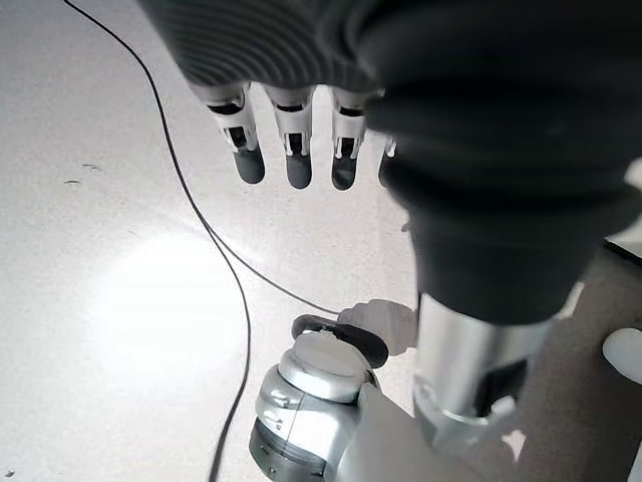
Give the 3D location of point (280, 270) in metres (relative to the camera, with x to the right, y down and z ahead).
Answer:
(-0.072, 0.011, 0.630)

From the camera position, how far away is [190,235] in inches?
25.19

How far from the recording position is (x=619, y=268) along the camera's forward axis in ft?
2.185

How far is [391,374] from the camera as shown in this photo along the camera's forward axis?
0.617 m

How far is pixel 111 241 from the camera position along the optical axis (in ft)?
2.127

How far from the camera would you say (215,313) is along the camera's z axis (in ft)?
2.050

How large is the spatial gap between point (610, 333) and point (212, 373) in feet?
2.714

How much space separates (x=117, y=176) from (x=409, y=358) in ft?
2.343

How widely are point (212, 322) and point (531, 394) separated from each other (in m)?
0.663

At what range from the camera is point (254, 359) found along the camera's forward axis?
2.017 ft

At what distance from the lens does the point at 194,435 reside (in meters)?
0.609

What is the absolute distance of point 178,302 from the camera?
0.631m

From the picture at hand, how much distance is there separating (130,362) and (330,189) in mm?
538

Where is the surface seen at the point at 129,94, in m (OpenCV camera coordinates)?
(-0.397, -0.365, 0.671)

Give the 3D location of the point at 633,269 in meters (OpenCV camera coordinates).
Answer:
(0.686, 0.010, 0.666)

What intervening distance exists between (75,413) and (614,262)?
3.821ft

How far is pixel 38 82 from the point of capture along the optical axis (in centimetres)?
68.8

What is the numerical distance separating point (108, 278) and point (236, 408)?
1.220 ft
